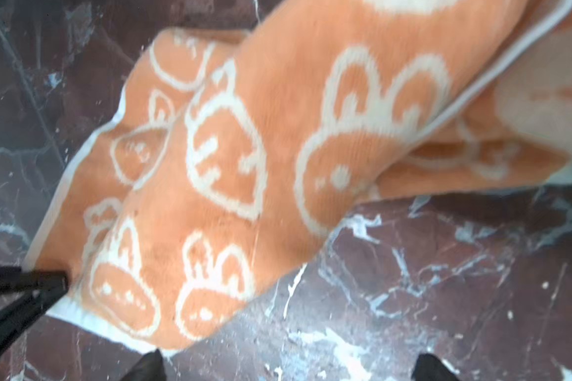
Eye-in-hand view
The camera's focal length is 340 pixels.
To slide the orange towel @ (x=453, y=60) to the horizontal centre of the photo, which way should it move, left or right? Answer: left
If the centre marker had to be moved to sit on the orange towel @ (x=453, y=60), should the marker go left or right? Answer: right
